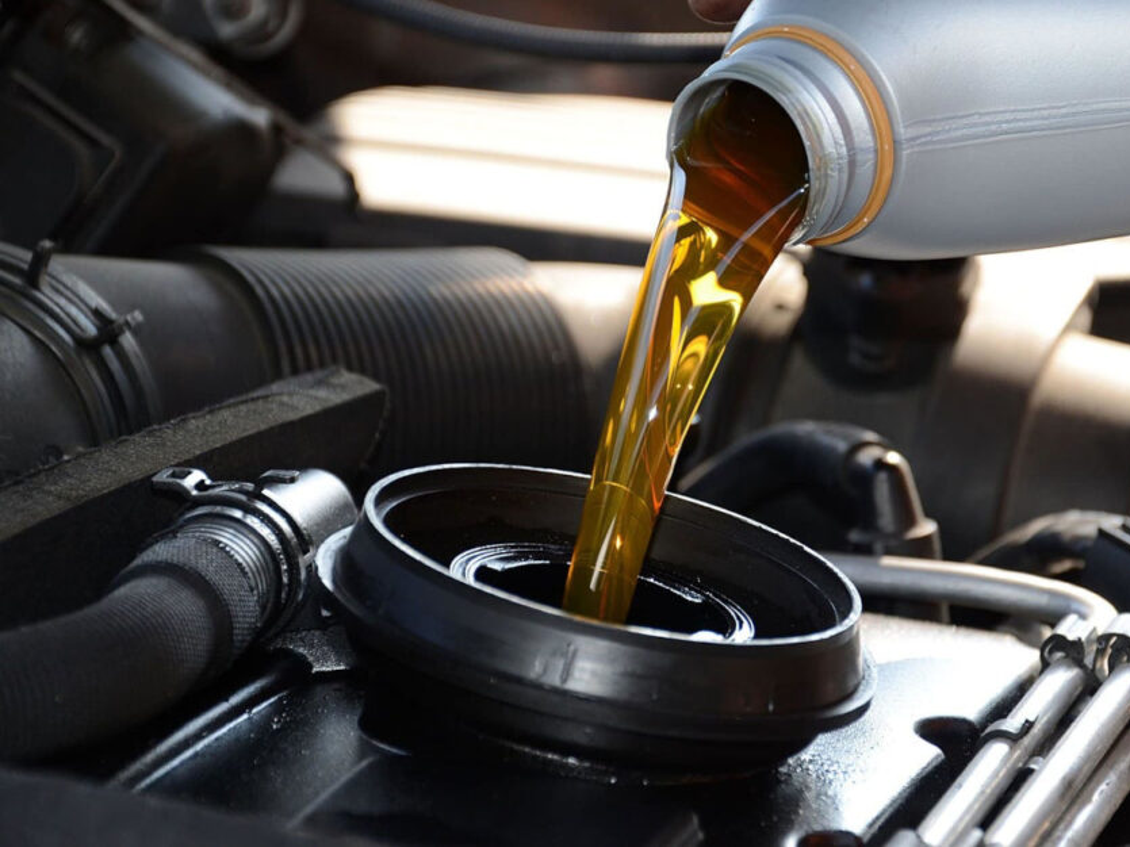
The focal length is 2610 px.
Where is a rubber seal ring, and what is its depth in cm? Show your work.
Position in the image: (872, 112)
Endpoints: (808, 27), (880, 204)
Apparent span = √((880 - 808)² + (204 - 27)²) = 191 px
Actual span ≈ 4.6 cm
Depth = focal length × actual span / apparent span = 2610 × 4.6 / 191 = 62.9 cm
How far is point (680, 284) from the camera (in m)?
0.662
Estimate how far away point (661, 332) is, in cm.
66.2
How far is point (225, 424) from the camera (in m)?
0.736
